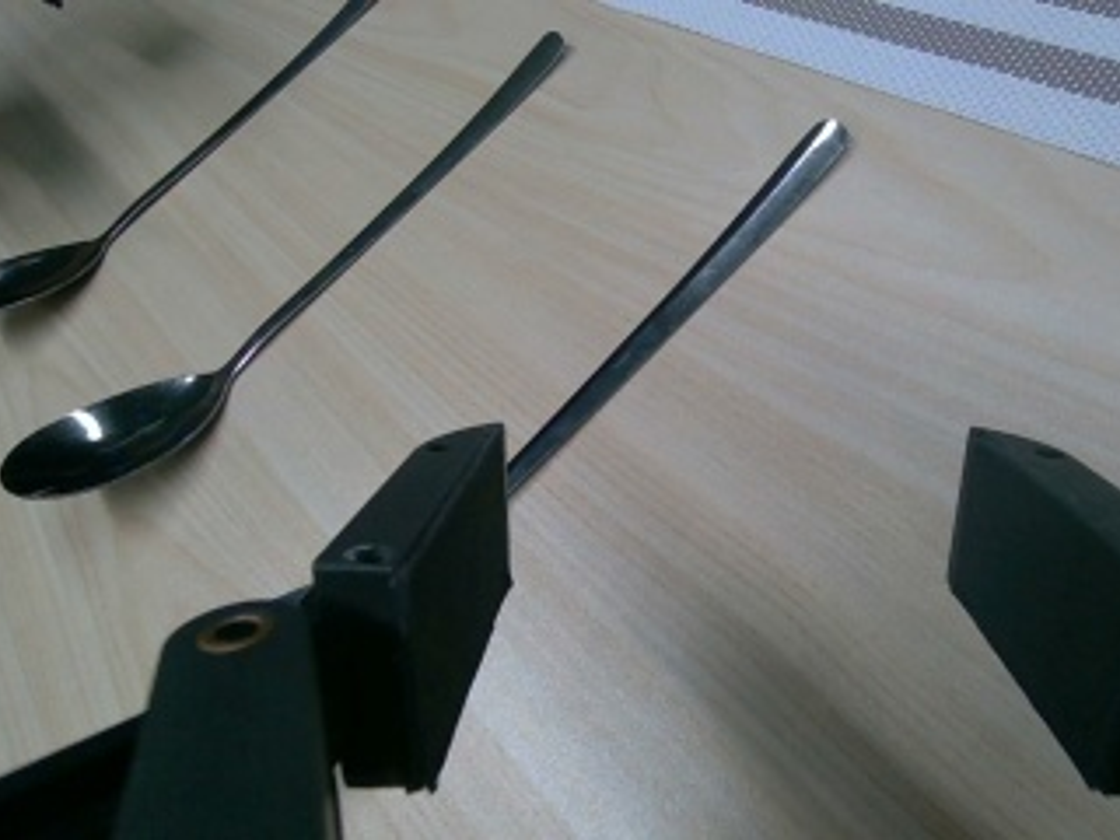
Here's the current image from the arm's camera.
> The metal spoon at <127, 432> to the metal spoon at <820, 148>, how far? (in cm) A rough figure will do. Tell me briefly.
As the crow flies, the metal spoon at <127, 432> to the metal spoon at <820, 148> is 18cm.
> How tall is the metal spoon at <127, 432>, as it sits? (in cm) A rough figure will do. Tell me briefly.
The metal spoon at <127, 432> rises 2cm from the work surface.
